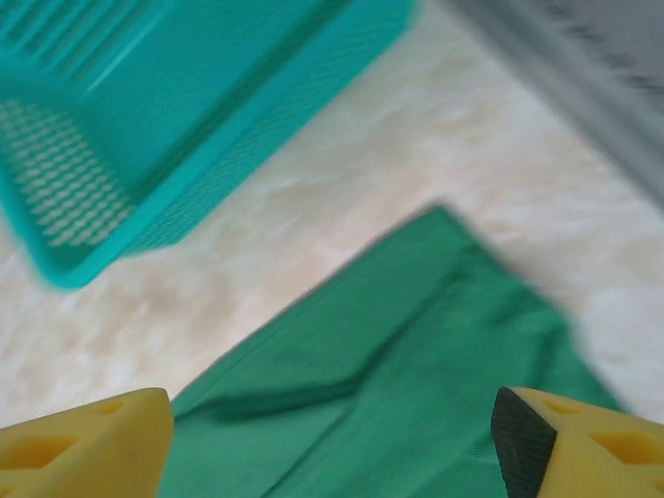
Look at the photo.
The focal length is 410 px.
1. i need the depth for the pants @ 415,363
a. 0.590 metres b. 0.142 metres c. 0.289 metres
c
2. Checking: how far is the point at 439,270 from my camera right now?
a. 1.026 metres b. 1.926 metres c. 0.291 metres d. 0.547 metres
c
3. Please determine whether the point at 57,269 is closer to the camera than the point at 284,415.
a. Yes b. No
a
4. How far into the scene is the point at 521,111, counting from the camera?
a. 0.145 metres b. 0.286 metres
b
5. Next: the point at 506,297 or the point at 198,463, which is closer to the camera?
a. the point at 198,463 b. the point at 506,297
b
